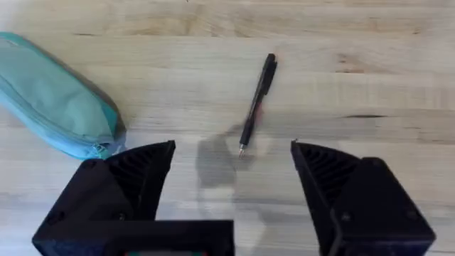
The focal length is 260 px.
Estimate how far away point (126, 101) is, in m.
0.364
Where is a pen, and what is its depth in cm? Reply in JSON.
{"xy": [257, 103], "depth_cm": 35.0}
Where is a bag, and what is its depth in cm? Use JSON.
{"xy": [57, 107], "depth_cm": 29.4}
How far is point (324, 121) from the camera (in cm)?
35.4
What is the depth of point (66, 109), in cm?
29.9
